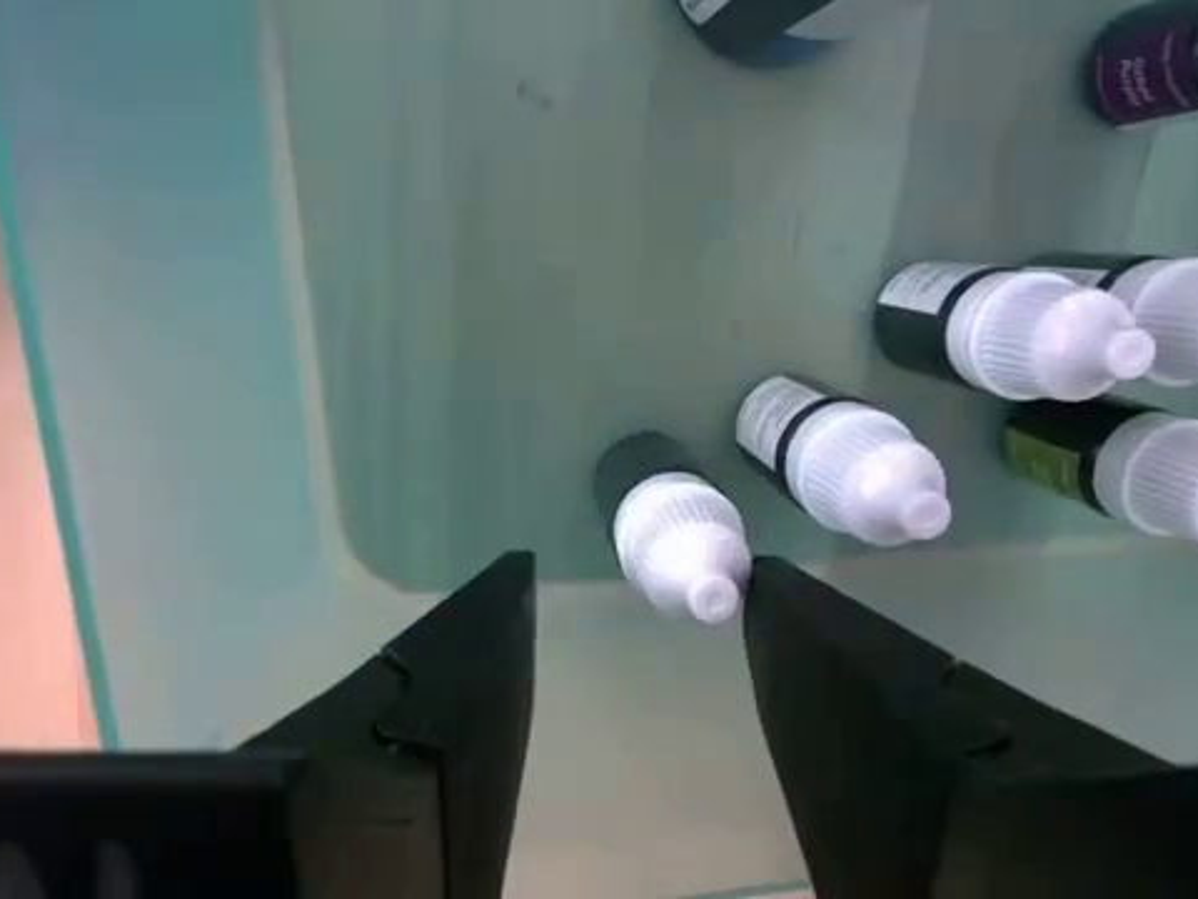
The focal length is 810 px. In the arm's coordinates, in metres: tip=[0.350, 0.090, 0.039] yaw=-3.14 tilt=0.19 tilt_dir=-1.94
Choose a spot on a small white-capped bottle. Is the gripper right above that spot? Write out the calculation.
Small white-capped bottle: pixel (680, 523)
Where the gripper would land: (657, 597)
Error right in the picture: about 0.003 m
Error up in the picture: about 0.011 m
Picture right, in the arm's axes = (cos(yaw), sin(yaw)) = (cos(-3.14), sin(-3.14)) = (-1.000, -0.002)
Picture up, in the arm's axes = (-sin(yaw), cos(yaw)) = (0.002, -1.000)
Move = error right * picture right + error up * picture up = 0.003 * (-1.000, -0.002) + 0.011 * (0.002, -1.000) = (-0.003, -0.011) m
Target = tip + move = (0.350, 0.090) + (-0.003, -0.011) = (0.347, 0.079) m
Length of the move = sqrt((-0.003)^2 + (-0.011)^2) = 0.011 m
Lined up (within 0.02 m)? 0.011 < 0.02, so yes
